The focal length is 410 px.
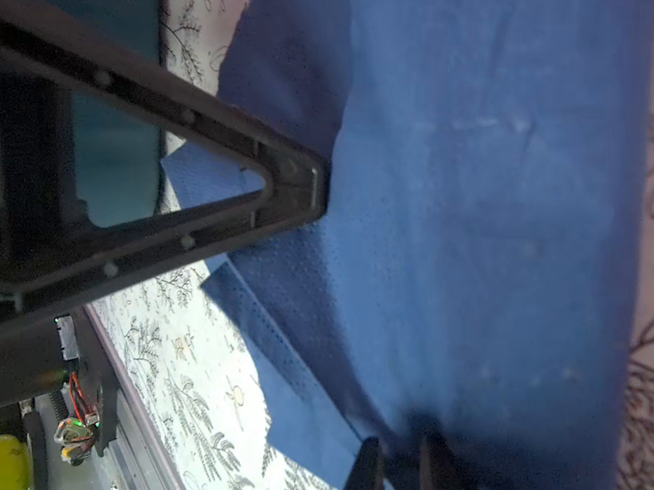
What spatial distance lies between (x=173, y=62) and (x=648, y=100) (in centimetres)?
19.9

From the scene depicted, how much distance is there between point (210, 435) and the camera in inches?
8.37

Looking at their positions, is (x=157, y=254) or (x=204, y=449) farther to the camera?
(x=204, y=449)

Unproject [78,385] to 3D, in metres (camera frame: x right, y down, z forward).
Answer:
(-0.193, 0.105, 0.380)

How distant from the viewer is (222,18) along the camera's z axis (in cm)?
16.5

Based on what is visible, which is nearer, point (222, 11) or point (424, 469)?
point (424, 469)

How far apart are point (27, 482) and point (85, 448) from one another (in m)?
0.450

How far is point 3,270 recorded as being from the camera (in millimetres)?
92

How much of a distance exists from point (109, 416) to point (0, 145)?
303 mm

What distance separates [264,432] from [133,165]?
0.419 feet

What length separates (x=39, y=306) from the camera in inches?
3.65

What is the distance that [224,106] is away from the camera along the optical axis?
0.304 feet

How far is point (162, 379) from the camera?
10.22 inches

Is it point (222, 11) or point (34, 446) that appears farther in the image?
point (34, 446)

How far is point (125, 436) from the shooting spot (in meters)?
0.338

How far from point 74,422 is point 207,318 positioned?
216 millimetres

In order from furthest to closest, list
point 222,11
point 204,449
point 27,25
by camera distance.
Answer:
point 204,449 → point 222,11 → point 27,25

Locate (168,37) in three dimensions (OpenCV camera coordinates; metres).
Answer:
(-0.071, -0.091, 0.206)

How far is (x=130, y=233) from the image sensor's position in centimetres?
10.3

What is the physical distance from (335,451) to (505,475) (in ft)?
0.186

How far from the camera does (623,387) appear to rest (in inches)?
2.45

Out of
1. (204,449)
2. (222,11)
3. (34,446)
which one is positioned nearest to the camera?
(222,11)

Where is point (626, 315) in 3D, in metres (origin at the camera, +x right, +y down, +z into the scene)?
(0.049, 0.011, 0.060)
